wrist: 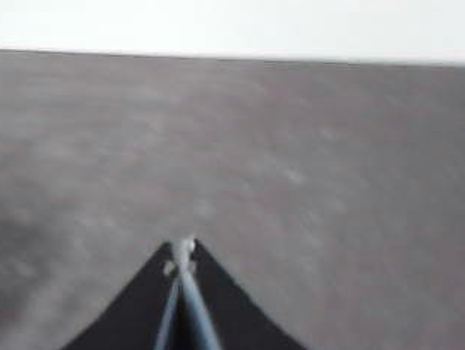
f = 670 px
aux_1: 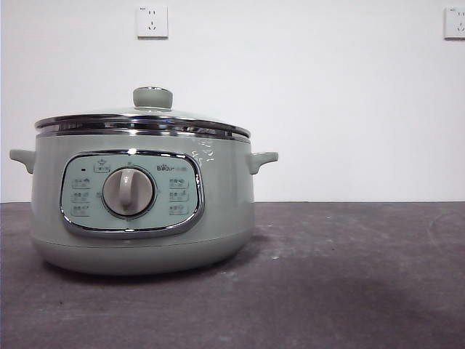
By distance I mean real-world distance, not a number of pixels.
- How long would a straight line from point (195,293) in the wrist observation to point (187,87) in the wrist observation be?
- 25.5 inches
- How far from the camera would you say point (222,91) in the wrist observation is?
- 28.5 inches
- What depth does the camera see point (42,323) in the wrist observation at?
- 16.6 inches
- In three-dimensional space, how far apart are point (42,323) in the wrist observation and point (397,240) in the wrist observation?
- 9.7 inches
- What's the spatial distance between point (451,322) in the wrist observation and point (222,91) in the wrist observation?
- 15.1 inches
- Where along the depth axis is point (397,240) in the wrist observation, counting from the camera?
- 19.0 inches
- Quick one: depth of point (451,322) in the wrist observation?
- 16.3 inches
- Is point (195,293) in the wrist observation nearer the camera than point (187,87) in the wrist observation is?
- yes
